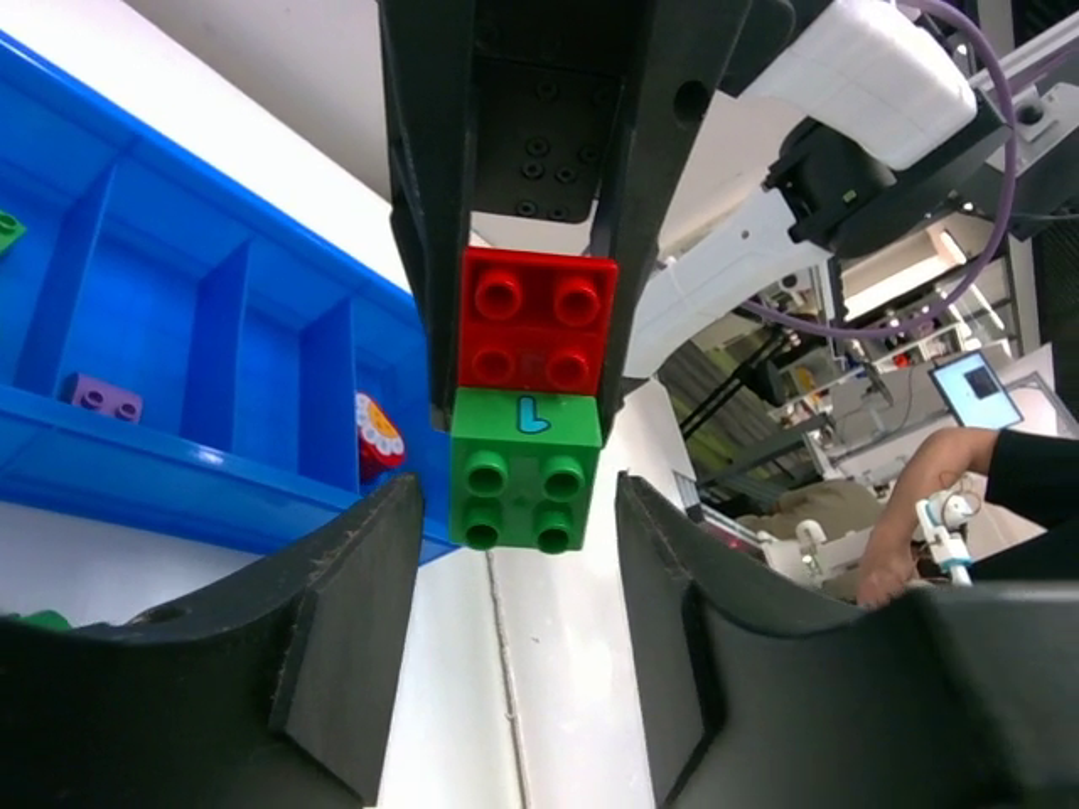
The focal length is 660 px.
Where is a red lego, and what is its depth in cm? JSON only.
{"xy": [533, 307], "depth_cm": 14.3}
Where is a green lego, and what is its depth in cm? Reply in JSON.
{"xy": [526, 447], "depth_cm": 13.7}
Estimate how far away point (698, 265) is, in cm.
52.8
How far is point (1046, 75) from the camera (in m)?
0.54
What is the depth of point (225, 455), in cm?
30.5
